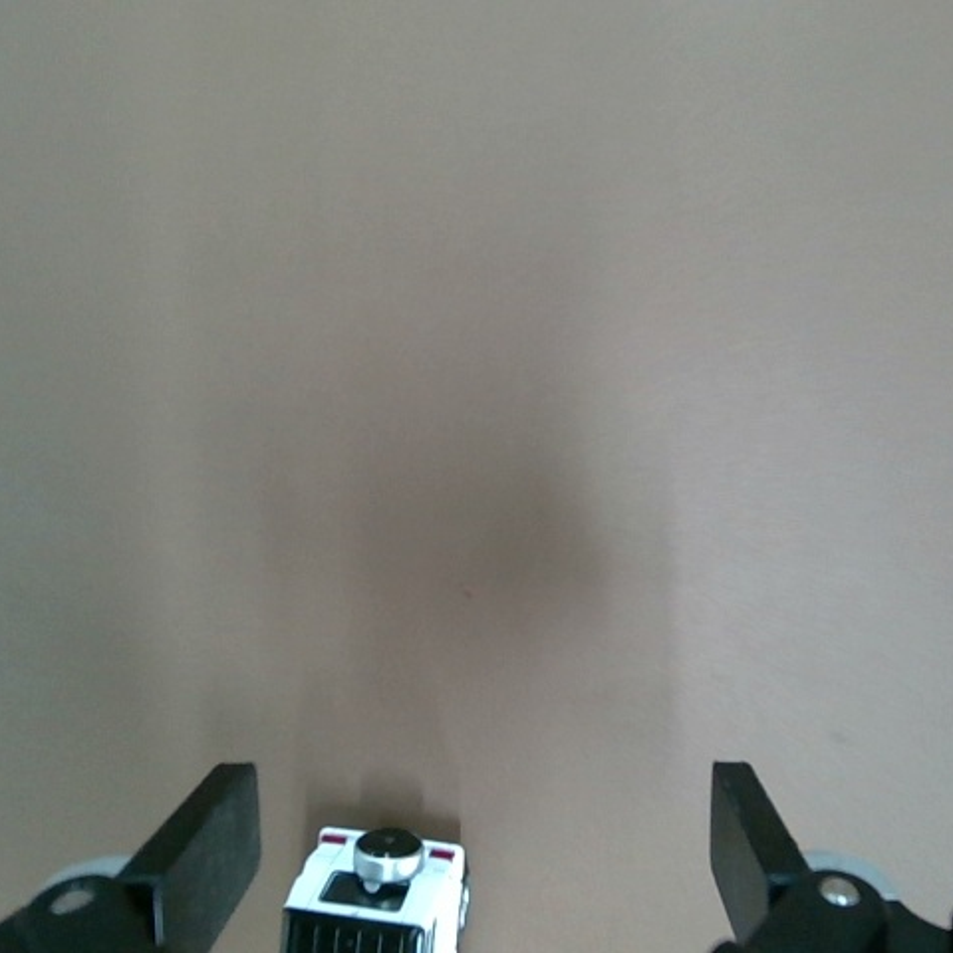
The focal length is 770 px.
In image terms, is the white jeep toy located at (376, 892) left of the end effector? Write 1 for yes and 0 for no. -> 1
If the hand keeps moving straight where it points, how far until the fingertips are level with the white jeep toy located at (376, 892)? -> Around 5.6cm forward.
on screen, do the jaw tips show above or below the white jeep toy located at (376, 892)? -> In the frame, the jaw tips are above the white jeep toy located at (376, 892).
